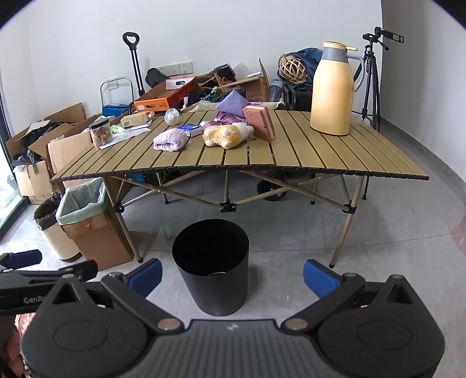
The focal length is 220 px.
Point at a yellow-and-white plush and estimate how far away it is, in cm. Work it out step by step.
Pixel: (225, 135)
Edge pixels: (227, 124), (230, 148)
Size in the image = √((230 - 227)² + (148 - 124)²) = 24 px
Real size ≈ 6.2 cm
Distance = focal length · real size / size in the image = 220 · 6.2 / 24 = 56.8 cm
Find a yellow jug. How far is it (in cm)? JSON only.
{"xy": [334, 88], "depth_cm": 53.7}
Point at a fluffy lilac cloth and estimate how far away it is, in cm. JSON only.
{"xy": [170, 141], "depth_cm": 53.9}
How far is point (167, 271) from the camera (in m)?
0.85
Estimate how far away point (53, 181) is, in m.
0.53
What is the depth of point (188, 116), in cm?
86.4
